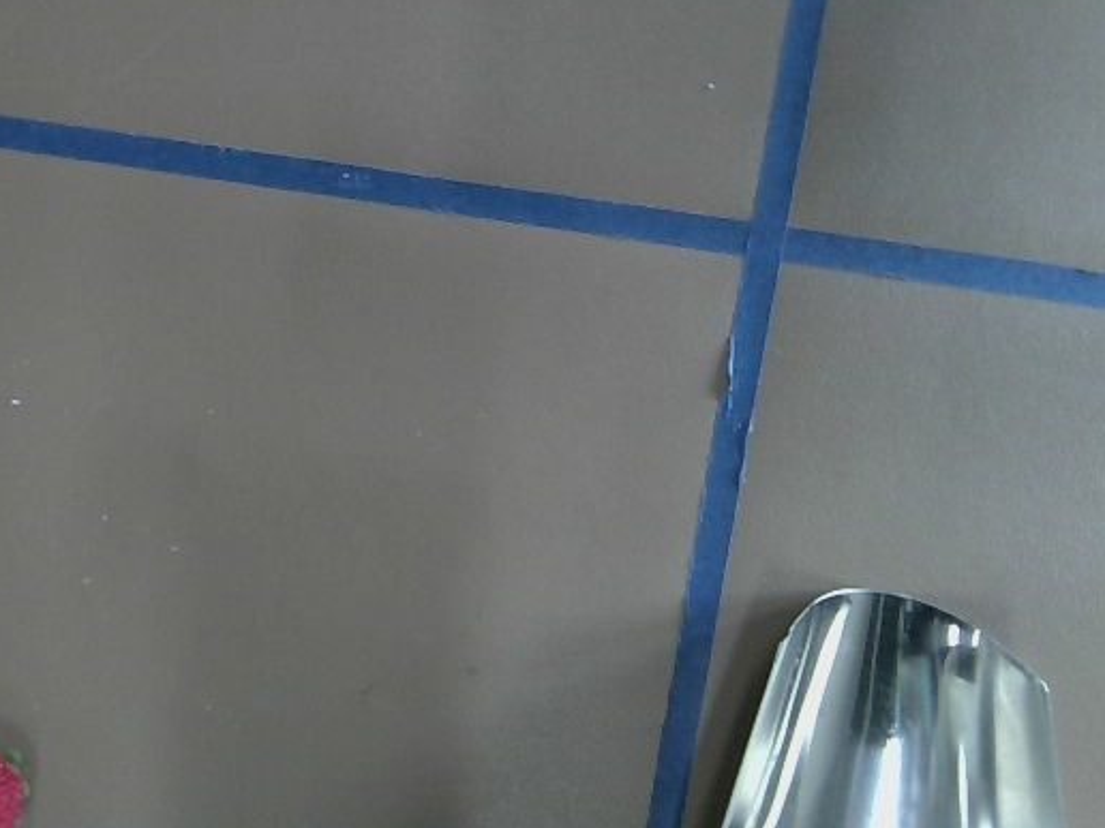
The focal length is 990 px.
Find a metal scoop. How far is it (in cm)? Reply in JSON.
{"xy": [887, 749], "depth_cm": 27.4}
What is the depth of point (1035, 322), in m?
0.276
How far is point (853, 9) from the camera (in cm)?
27.7
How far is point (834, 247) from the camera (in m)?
0.280
